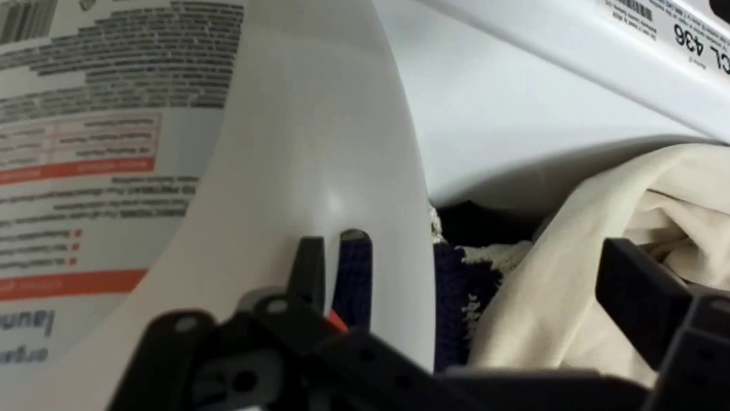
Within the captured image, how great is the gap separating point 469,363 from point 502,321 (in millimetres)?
48

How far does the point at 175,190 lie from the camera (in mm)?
168

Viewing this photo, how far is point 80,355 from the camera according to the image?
15.3 centimetres

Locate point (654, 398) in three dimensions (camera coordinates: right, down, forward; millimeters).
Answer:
(45, 30, 79)

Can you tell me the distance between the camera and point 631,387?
0.094 metres

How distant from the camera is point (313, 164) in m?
0.169

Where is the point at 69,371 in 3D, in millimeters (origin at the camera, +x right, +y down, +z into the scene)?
(-88, 49, 151)

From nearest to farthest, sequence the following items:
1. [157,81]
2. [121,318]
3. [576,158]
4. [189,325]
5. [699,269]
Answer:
1. [189,325]
2. [121,318]
3. [157,81]
4. [576,158]
5. [699,269]

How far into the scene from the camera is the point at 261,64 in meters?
0.180

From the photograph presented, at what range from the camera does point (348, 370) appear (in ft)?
0.288

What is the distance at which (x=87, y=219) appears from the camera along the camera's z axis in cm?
16.6

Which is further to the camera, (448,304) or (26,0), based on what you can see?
(448,304)

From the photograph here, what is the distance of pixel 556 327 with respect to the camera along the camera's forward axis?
0.327m

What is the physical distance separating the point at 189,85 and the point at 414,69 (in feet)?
0.409

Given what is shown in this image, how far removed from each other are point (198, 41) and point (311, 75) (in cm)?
4.6

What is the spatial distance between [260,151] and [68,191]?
0.216ft

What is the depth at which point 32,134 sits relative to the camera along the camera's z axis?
179mm

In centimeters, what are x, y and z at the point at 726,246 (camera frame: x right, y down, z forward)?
(28.1, 3.2, 39.8)

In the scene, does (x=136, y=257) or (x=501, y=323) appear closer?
(x=136, y=257)

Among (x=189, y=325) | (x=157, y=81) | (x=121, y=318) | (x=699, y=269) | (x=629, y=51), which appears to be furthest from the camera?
(x=699, y=269)

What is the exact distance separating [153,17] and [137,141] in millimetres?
53

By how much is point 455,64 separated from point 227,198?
150 millimetres
